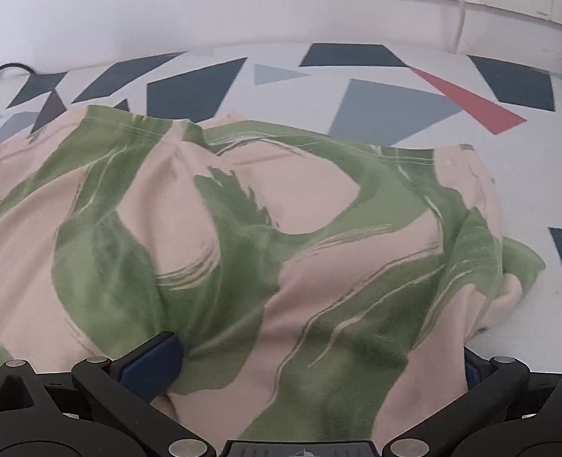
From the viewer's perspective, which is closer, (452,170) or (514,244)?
(514,244)

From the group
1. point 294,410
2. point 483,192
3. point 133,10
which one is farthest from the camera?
point 133,10

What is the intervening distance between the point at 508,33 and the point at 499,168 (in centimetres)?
25.1

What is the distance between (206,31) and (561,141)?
40.9cm

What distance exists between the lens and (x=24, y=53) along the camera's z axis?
1.533 feet

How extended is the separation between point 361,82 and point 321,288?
9.54 inches

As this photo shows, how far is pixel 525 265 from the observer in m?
0.16

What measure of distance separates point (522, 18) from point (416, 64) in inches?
6.27

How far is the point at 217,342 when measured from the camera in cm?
13.4

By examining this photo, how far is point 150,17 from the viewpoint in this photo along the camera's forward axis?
41.6 centimetres

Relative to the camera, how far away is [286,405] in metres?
0.12

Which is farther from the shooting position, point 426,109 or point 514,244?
point 426,109

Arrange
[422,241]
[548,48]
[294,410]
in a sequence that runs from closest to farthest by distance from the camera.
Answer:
[294,410] → [422,241] → [548,48]

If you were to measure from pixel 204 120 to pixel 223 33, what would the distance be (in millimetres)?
202

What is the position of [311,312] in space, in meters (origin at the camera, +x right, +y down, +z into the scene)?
(0.011, 0.031, 0.140)

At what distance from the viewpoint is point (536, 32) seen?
1.074 feet

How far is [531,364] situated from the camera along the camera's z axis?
13.3 centimetres

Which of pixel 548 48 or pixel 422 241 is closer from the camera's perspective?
pixel 422 241

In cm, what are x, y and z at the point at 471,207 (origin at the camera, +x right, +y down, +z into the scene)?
(9.6, -1.2, 17.3)

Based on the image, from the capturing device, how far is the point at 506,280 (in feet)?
0.47

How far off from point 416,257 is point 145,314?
0.372 feet

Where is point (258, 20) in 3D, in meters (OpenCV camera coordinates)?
(-0.029, -0.249, 0.405)

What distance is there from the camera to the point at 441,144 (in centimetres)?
24.6
